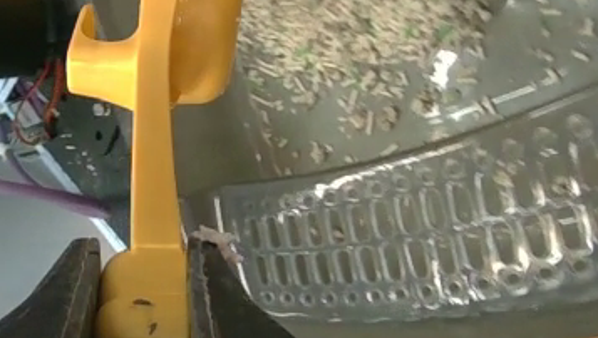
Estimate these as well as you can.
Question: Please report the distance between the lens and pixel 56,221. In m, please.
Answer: 0.503

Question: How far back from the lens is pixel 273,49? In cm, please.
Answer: 36.2

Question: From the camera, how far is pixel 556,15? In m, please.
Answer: 0.291

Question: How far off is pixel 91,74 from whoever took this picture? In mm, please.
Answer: 187

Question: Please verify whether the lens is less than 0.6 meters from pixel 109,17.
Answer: yep

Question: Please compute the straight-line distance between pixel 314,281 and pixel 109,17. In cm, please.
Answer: 15.7

